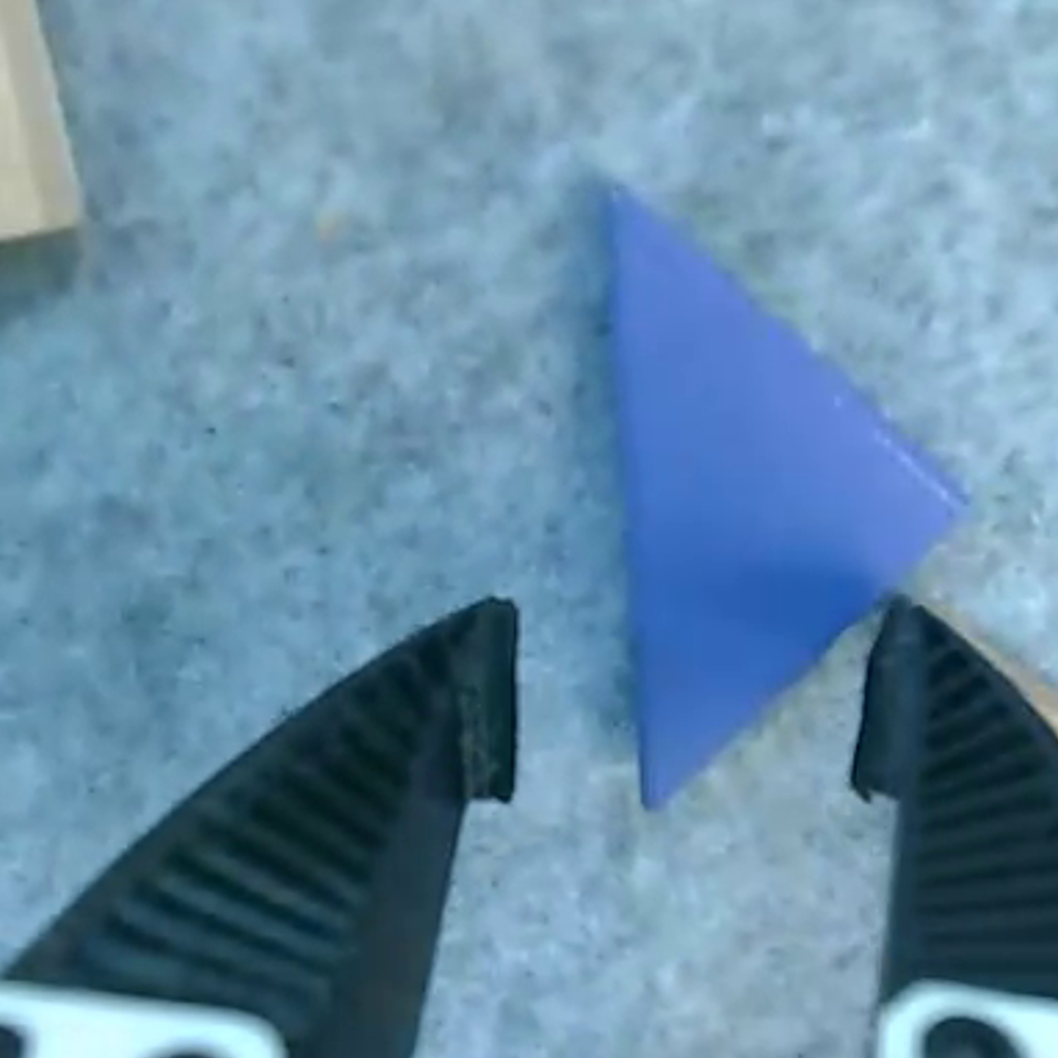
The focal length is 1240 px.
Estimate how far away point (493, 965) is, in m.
0.150
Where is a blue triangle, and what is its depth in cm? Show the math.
Position in the image: (780, 504)
Edges: (625, 499), (945, 478)
Size in pixels = sqrt((945 - 625)^2 + (499 - 478)^2) = 321 px
Actual size: about 3.2 cm
Distance from the camera = focal length * actual size / size in pixels = 1240 * 3.2 / 321 = 12.4 cm
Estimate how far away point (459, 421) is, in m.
0.133
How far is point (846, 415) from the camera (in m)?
0.123
